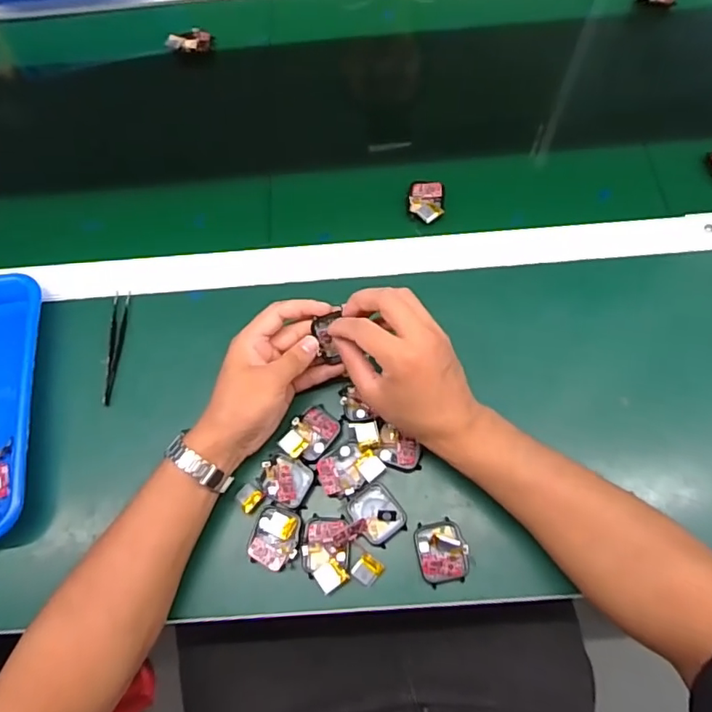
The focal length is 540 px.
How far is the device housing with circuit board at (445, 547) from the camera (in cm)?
42.9
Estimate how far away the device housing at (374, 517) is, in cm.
44.7
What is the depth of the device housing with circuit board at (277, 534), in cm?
44.0
